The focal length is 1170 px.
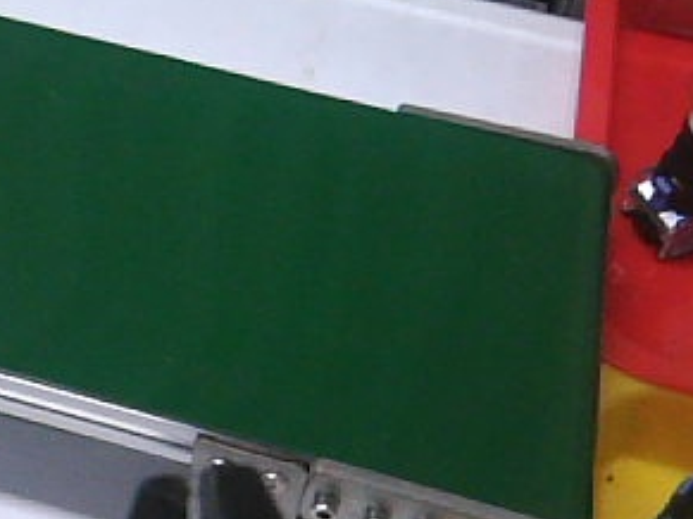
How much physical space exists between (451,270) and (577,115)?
14.5cm

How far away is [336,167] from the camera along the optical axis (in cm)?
40.3

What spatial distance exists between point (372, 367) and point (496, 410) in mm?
37

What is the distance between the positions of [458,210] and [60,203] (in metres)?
0.132

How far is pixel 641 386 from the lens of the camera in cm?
41.8

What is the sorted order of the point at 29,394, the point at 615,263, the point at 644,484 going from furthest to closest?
the point at 615,263, the point at 644,484, the point at 29,394

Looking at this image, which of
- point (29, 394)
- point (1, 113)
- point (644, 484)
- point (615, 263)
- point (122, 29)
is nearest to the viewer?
point (29, 394)

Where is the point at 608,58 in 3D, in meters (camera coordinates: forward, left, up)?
(0.525, -0.111, 0.087)

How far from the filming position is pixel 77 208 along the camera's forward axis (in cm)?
37.3

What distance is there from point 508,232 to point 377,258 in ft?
0.155

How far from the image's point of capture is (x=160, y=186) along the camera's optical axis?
38.5 centimetres

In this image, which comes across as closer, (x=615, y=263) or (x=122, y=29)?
(x=615, y=263)

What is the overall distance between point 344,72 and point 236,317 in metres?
0.213

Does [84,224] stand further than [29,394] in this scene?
Yes

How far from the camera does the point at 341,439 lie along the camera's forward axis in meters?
0.336

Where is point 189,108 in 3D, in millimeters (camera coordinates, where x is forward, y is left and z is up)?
(409, 55, 53)

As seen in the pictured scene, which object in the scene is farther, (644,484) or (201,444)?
(644,484)

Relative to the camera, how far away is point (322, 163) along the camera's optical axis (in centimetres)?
40.4

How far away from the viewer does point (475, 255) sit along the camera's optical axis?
38.9 centimetres

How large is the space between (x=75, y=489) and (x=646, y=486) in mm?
197

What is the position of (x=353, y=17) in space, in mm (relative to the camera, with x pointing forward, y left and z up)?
(568, -3, 116)

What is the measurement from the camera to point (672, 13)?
585mm

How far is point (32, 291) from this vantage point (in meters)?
0.349
